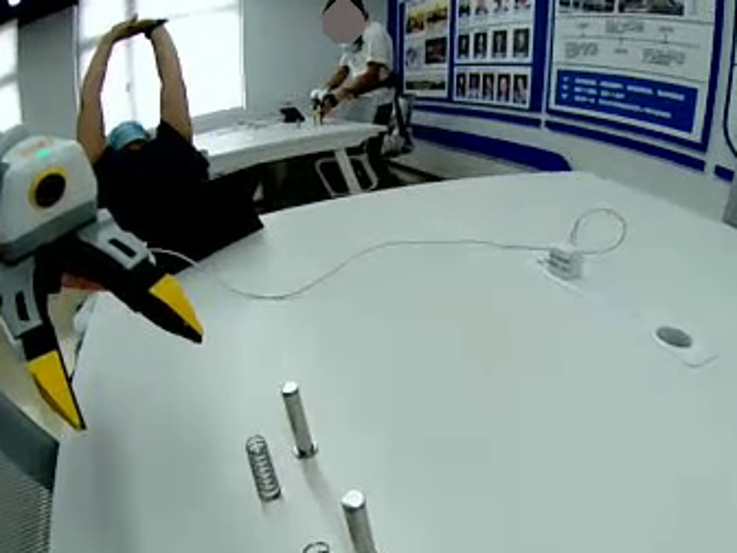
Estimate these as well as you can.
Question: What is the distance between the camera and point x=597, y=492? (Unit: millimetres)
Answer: approximately 242 millimetres

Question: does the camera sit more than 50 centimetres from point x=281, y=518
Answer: no

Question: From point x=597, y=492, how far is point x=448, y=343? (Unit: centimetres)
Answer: approximately 20.5 centimetres

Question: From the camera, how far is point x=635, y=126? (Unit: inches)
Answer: approximately 84.1 inches

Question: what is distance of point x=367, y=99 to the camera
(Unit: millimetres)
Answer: approximately 2708 millimetres

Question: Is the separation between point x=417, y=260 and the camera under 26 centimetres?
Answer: no

